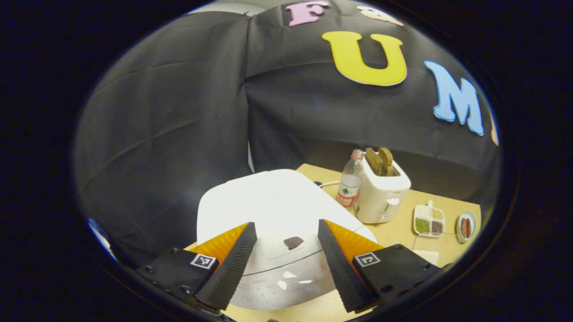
(1) Please identify which of the plastic bottle at pixel (350, 181) and the white toaster at pixel (380, 192) is nearest the camera.
Solution: The white toaster.
(2) Please identify which of pixel (367, 257) and pixel (308, 113) is nearest the camera.
Solution: Pixel (367, 257).
(3) Quick one: depth of pixel (221, 88)? Answer in cm. A rough figure will do.
Solution: 50 cm.
(4) depth of pixel (232, 84)
Answer in cm. A rough figure will do.
Solution: 52 cm.
(5) Hey, which is nearer the camera, pixel (366, 134) or pixel (231, 110)?
Solution: Pixel (366, 134).
(6) If you measured straight from the white toaster at pixel (380, 192) to the plastic bottle at pixel (350, 181) with a ruler, what would you get? Answer in cm. A rough figure will do.
Solution: 10 cm.
